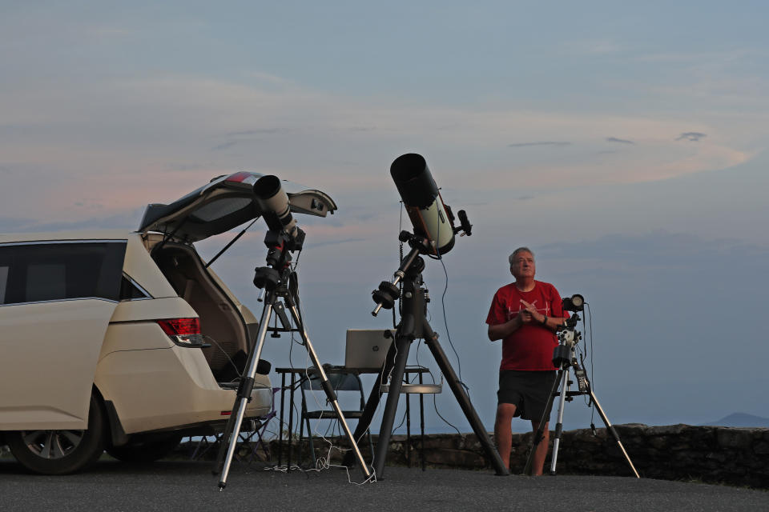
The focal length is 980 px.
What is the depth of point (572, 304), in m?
8.812
